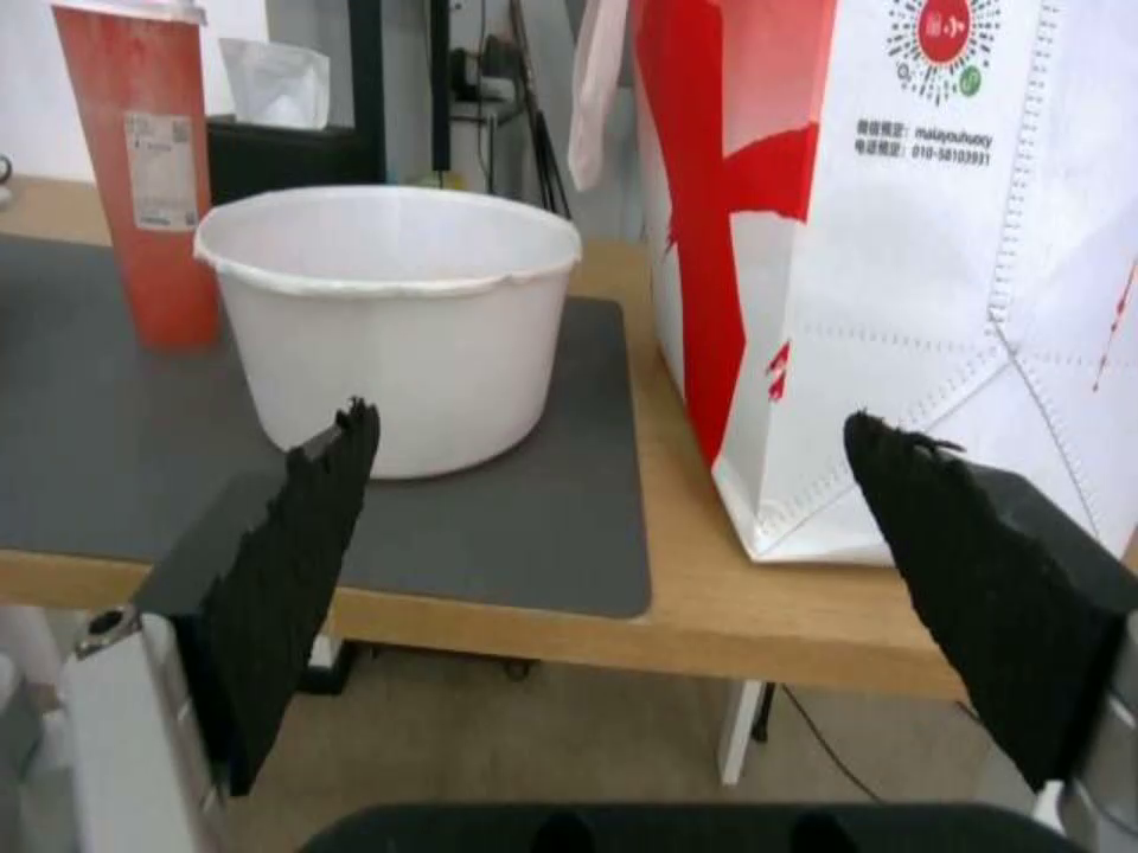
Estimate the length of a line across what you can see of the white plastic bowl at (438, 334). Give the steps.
Actual size ≈ 18.3 cm
Edge pixels: (232, 324), (555, 341)
Size in pixels = √((555 - 232)² + (341 - 324)²) = 323 px
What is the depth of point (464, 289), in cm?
28.6
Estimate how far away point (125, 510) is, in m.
0.309
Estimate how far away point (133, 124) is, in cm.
38.5
